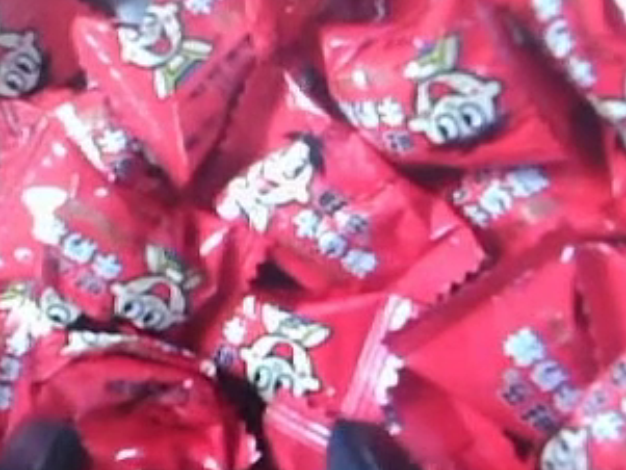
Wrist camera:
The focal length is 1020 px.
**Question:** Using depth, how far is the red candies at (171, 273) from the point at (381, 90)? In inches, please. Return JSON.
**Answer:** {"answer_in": 1.5}

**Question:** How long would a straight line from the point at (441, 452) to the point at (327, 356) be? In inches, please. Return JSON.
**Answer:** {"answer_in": 0.8}

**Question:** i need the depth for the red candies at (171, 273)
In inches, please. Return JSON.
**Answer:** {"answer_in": 5.7}

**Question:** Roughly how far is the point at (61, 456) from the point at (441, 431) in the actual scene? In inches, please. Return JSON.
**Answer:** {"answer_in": 2.4}

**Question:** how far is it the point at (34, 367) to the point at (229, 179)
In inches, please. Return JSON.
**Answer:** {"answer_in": 1.6}

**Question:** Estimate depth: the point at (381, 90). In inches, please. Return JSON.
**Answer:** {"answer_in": 5.4}

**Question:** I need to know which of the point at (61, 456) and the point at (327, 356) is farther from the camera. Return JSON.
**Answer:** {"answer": "point at (327, 356)"}

